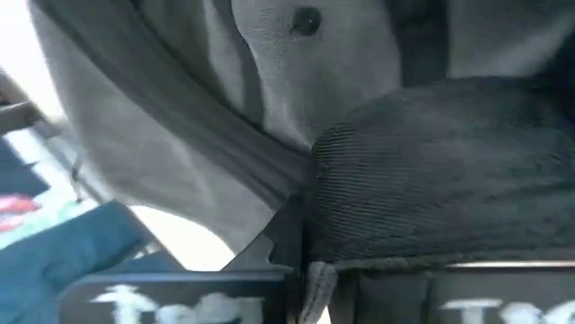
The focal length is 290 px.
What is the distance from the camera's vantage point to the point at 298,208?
91 millimetres

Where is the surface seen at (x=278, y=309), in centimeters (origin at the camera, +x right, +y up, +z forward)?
(-0.1, -1.7, 3.5)

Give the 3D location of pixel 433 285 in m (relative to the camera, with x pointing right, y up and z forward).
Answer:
(0.019, -0.016, 0.037)

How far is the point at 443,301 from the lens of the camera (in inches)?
1.42

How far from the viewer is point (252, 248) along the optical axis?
0.067m

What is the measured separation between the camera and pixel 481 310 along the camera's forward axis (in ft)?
0.117

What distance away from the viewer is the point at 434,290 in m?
0.037

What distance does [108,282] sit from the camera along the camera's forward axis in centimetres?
3.4

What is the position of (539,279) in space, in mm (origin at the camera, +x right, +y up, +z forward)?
(31, -14, 35)

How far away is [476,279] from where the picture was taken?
0.035 m

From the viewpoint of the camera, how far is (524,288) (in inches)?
1.37

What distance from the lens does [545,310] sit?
3.6 cm

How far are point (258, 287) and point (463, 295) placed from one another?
0.081 ft
